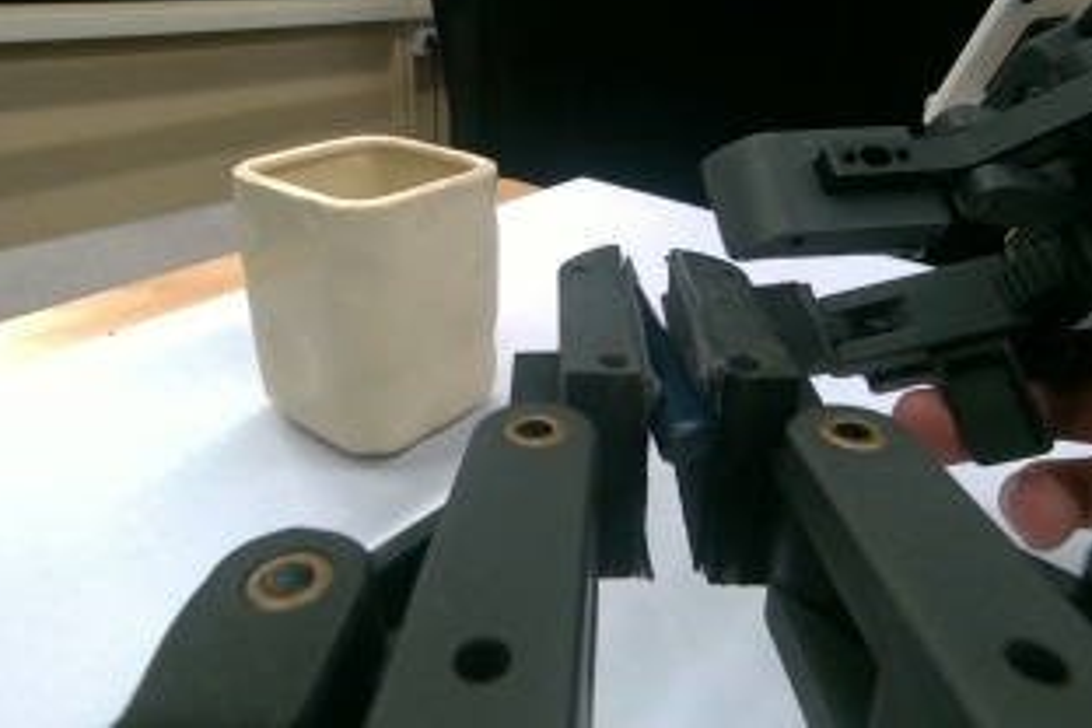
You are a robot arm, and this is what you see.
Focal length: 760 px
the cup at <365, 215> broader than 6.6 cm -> Yes
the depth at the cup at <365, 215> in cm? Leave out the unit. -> 25.5
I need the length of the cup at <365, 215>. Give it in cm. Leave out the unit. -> 13.6
